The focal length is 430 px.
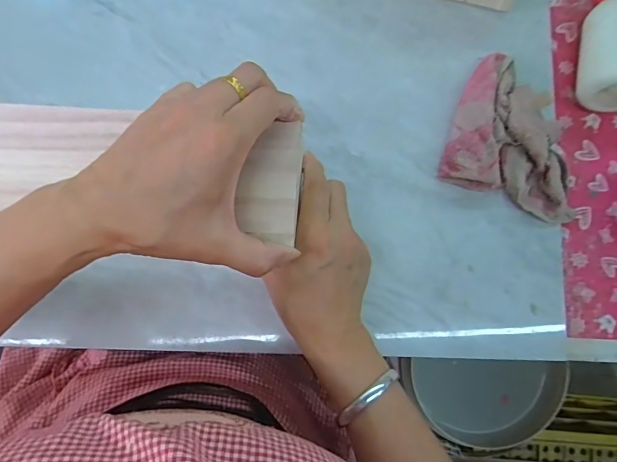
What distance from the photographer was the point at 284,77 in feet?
1.386

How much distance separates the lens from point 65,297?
37.5 cm

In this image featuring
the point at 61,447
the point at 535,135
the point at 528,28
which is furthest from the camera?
the point at 528,28

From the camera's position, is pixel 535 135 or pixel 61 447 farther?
pixel 535 135

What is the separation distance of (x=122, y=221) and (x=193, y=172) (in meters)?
0.045

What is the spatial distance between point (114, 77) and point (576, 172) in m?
0.468

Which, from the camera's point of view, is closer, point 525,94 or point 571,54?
point 525,94

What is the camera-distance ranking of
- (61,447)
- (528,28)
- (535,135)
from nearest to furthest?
(61,447) → (535,135) → (528,28)

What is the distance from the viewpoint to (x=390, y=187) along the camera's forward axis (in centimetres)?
40.3

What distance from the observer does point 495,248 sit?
15.73 inches

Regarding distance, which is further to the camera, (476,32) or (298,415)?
(476,32)

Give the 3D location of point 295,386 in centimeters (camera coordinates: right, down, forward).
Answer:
(-1.2, 14.9, 40.8)

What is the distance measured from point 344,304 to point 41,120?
24.8cm

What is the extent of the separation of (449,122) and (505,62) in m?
0.079

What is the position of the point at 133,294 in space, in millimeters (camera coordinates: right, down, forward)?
(-158, 57, 389)

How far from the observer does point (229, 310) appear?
39.1 cm

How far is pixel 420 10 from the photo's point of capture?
1.422 feet

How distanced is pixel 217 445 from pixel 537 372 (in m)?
0.677

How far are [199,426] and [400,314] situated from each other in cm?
21.9

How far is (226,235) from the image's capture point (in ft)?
0.815

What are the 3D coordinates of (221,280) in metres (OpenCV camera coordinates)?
(-0.080, 0.046, 0.396)

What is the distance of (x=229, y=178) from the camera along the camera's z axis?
0.245m

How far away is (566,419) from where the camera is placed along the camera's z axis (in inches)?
35.21
